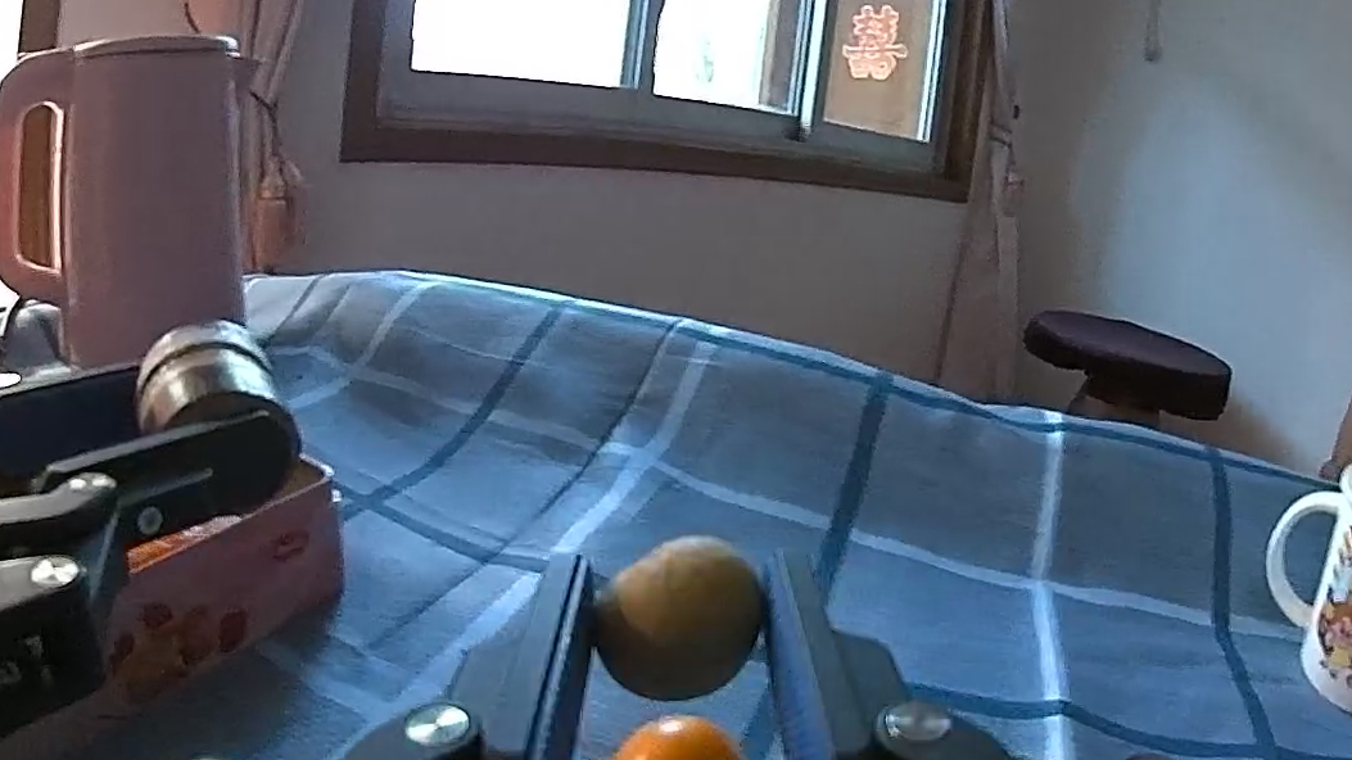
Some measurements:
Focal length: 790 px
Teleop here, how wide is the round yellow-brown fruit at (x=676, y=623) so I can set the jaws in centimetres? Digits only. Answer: 2.6
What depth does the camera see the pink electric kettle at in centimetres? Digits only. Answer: 38.9
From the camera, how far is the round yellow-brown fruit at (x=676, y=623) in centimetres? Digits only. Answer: 10.9
